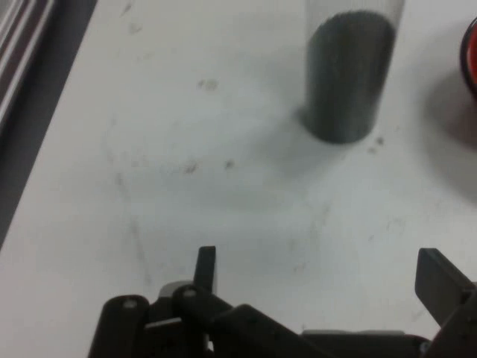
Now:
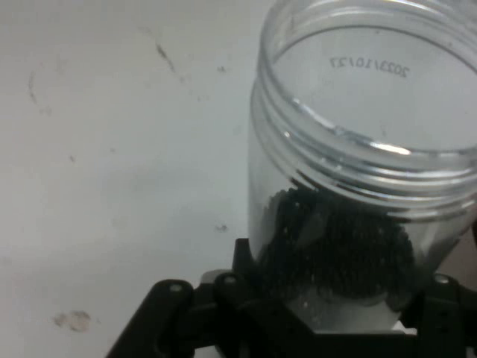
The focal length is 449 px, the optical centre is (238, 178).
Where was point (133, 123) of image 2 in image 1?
out of view
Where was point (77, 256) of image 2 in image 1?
[212, 55]
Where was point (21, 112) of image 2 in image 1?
out of view
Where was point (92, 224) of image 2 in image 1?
[223, 38]
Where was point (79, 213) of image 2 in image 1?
[215, 31]
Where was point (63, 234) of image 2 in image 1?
[205, 42]
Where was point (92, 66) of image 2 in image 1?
out of view
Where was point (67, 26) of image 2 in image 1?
out of view
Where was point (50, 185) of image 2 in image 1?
[199, 13]
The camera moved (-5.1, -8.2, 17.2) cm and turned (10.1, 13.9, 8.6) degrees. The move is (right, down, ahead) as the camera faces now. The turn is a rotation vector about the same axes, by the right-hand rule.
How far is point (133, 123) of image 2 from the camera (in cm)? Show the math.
Match in image 1: out of view, so can't triangulate
Depth: about 36.0 cm
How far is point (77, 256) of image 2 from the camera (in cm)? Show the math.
Match in image 1: (212, 55)
Lens distortion: small
Without the rotation = (212, 55) rotated by (-10.1, -13.9, -8.6) degrees = (89, 147)
Parallax in y = 147 - 256 = -109 px
Pixels from centre = 147 - 178 = -31 px
Depth = (focal length * move down - pixels from centre * move ahead) / parallax = (449 * (-8.2) - (-31) * 17.2) / (-109) = (-3681.8 - (-533.2)) / (-109) = -3148.6 / (-109) = 28.9 cm
